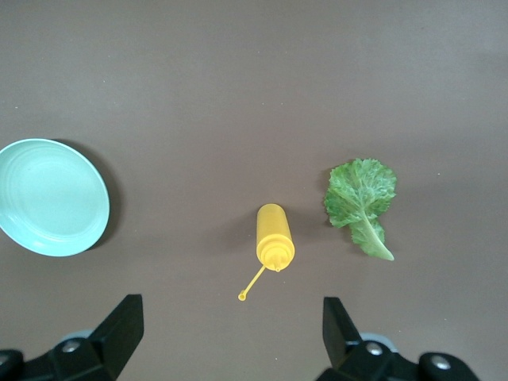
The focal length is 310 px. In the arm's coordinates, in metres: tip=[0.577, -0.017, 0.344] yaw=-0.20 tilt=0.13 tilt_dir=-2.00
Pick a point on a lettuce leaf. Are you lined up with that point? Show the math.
Lettuce leaf: pixel (360, 192)
Where the gripper would land: (253, 178)
Gap right in the image ≈ 0.171 m
Gap up in the image ≈ -0.022 m
Image right, in the arm's axes = (cos(yaw), sin(yaw)) = (cos(-0.20), sin(-0.20)) = (0.980, -0.199)
Image up, in the arm's axes = (-sin(yaw), cos(yaw)) = (0.199, 0.980)
Move = gap right × image right + gap up × image up = 0.171 × (0.980, -0.199) + (-0.022) × (0.199, 0.980) = (0.163, -0.056) m
Target = tip + move = (0.577, -0.017) + (0.163, -0.056) = (0.740, -0.073) m
Length of the move = √(0.163² + (-0.056)²) = 0.172 m
Lined up (within 0.02 m)? 0.172 ≥ 0.02, so no
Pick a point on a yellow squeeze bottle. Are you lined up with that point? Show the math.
Yellow squeeze bottle: pixel (275, 248)
Where the gripper would land: (253, 178)
Gap right in the image ≈ 0.030 m
Gap up in the image ≈ -0.058 m
Image right, in the arm's axes = (cos(yaw), sin(yaw)) = (cos(-0.20), sin(-0.20)) = (0.980, -0.199)
Image up, in the arm's axes = (-sin(yaw), cos(yaw)) = (0.199, 0.980)
Move = gap right × image right + gap up × image up = 0.030 × (0.980, -0.199) + (-0.058) × (0.199, 0.980) = (0.018, -0.063) m
Target = tip + move = (0.577, -0.017) + (0.018, -0.063) = (0.595, -0.080) m
Length of the move = √(0.018² + (-0.063)²) = 0.066 m
Lined up (within 0.02 m)? 0.066 ≥ 0.02, so no
